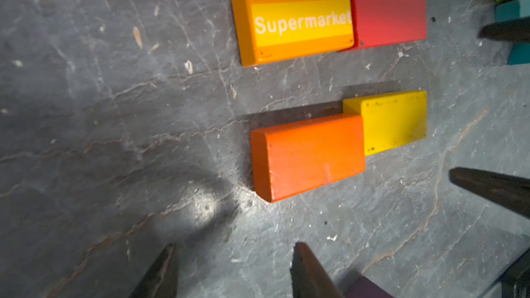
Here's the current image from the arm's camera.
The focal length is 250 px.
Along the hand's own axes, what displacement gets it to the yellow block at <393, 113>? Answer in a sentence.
Move 9.0 cm to the right, 3.0 cm up and 6.4 cm forward.
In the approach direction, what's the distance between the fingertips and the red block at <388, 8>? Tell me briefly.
Close to 8.1 cm.
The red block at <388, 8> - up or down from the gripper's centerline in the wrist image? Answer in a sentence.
I'd say up.
